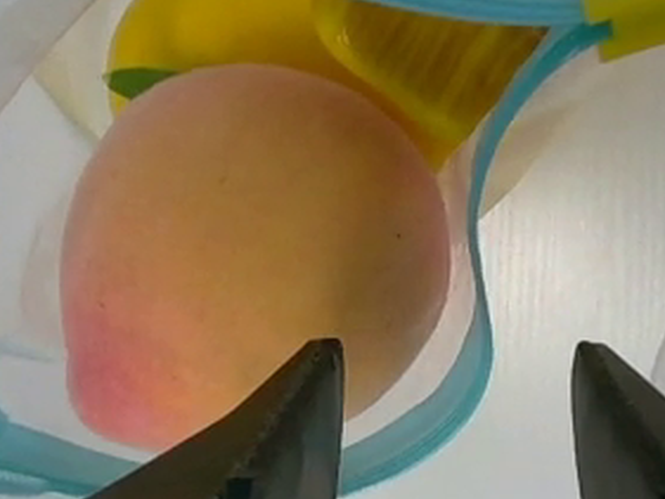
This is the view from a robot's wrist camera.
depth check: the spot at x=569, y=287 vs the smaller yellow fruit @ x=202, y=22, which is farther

spot at x=569, y=287

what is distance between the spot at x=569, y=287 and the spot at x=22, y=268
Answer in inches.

9.1

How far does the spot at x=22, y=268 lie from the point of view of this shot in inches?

15.7

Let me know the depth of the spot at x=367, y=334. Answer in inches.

6.4

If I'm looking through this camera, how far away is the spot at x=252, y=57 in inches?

7.2

